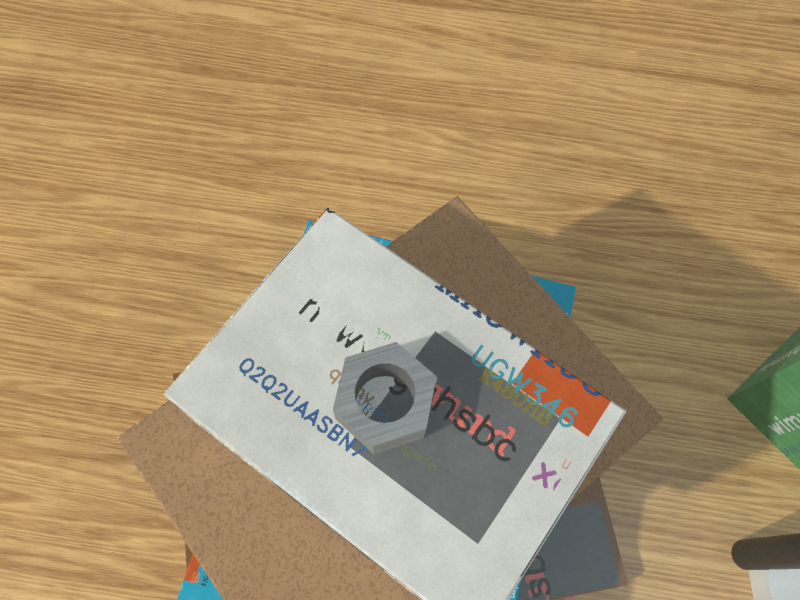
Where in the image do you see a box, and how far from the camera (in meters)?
[434,486], 0.203 meters

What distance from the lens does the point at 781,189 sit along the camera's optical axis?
404 mm

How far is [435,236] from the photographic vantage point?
273 millimetres

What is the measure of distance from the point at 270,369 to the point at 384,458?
4.2 centimetres

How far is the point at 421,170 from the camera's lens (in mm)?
403

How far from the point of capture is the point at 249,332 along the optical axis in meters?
0.217

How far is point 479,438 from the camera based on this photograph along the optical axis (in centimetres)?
20.8

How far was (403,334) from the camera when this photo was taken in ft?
0.716

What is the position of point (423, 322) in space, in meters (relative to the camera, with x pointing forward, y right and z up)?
(0.220, 0.007, -0.007)

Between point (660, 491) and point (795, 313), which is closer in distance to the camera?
point (660, 491)

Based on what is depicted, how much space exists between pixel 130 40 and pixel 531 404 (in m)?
0.346

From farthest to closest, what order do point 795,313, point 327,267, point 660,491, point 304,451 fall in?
point 795,313, point 660,491, point 327,267, point 304,451

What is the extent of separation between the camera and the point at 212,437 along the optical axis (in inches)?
9.61

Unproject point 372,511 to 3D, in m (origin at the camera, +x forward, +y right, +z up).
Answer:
(0.200, -0.008, -0.058)

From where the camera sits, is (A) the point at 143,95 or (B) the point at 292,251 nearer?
(B) the point at 292,251

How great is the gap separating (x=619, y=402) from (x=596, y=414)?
45 mm

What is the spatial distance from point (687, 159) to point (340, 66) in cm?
20.5

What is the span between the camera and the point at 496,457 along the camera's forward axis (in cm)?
20.6
